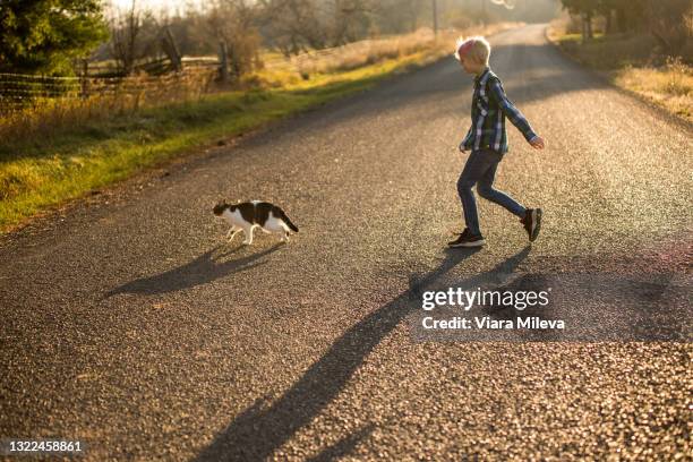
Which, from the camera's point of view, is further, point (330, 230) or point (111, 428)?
point (330, 230)

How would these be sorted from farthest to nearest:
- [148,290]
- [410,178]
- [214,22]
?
[214,22], [410,178], [148,290]

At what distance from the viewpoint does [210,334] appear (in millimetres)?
4574

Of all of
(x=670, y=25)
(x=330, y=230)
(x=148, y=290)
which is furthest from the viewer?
(x=670, y=25)

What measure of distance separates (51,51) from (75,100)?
1.69 m

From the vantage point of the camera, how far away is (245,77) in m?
25.0

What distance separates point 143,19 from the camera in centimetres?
2025

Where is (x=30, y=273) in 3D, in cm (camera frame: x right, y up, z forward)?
(-315, -42, 613)

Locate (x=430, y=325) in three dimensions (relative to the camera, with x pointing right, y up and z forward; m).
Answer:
(0.61, -0.69, 4.49)

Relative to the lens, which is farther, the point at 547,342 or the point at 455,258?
the point at 455,258

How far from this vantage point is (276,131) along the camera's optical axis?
14828mm

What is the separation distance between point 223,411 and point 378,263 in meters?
2.58

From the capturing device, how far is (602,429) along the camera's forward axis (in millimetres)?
3182

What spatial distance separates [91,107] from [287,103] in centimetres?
716

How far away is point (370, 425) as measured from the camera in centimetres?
335

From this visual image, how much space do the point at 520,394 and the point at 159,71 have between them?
21.0 m

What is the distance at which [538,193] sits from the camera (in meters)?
8.00

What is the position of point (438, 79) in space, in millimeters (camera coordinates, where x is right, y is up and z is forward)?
(3865, 6330, 25812)

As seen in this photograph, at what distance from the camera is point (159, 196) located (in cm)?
907

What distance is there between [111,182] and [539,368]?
8281 mm

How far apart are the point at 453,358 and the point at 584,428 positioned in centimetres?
102

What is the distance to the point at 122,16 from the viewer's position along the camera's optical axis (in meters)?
19.9

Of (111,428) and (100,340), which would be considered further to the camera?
(100,340)
